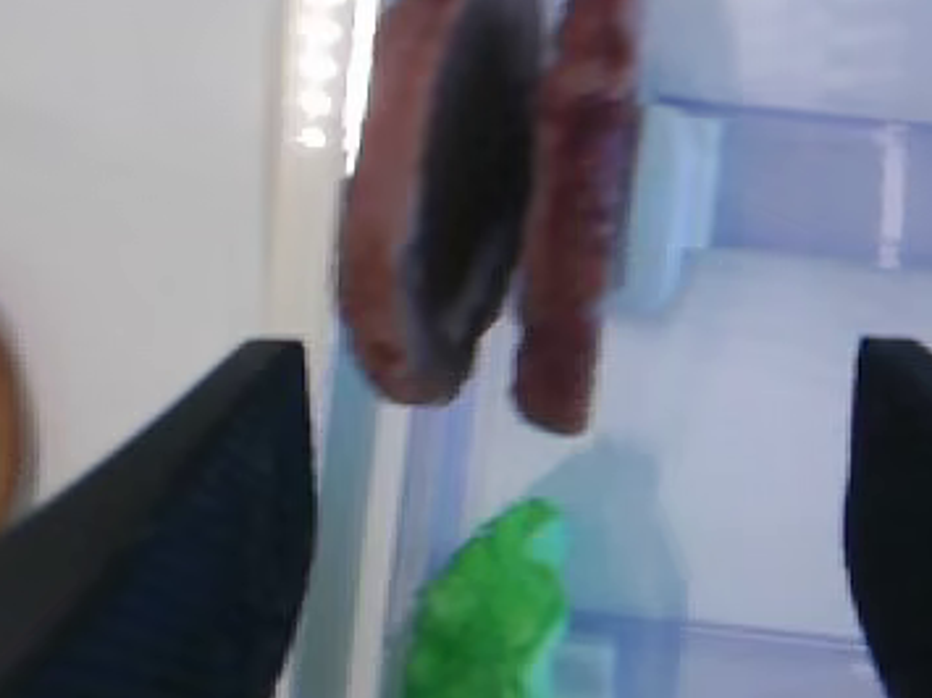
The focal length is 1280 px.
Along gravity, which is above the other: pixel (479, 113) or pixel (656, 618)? pixel (479, 113)
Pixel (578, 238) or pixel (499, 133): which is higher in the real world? pixel (578, 238)
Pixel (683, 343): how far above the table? 0 millimetres
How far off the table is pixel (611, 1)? 75 millimetres
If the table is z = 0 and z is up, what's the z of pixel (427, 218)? 88 millimetres
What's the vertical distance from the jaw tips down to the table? 181 millimetres
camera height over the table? 298 millimetres
